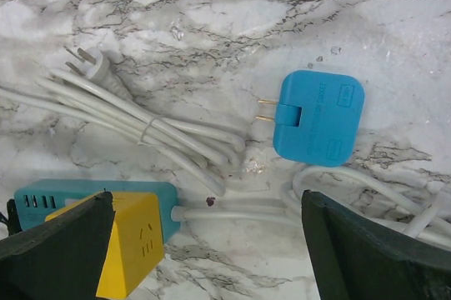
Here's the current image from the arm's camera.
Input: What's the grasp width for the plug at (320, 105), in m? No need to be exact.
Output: 0.06 m
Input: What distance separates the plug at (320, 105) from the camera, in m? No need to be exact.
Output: 0.22 m
